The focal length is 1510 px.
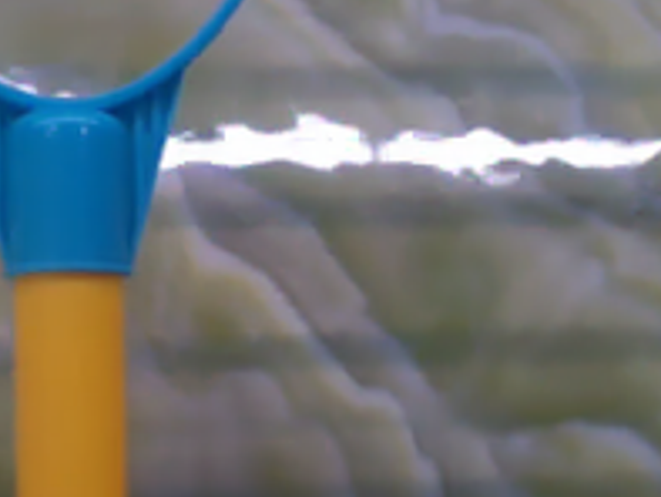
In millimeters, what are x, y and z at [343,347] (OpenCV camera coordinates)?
(3, 25, 385)

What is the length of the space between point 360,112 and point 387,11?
3.5cm

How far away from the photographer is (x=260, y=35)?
1.376 feet

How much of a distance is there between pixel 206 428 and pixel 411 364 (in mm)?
57

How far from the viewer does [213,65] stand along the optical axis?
16.17 inches

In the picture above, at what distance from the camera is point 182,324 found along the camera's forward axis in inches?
14.75

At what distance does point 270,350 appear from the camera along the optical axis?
378mm

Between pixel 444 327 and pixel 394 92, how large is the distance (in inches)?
2.75

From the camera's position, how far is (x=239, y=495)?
1.178 feet

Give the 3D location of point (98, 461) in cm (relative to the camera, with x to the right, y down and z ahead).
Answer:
(-2.4, 2.2, 15.6)

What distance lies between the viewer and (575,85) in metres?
0.442

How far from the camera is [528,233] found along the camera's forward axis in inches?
16.34

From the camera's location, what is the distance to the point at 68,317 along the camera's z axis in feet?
0.511

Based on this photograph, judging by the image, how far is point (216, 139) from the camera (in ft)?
1.315

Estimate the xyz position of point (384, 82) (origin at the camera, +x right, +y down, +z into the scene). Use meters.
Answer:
(0.014, -0.045, 0.424)

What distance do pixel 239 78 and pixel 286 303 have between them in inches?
2.62
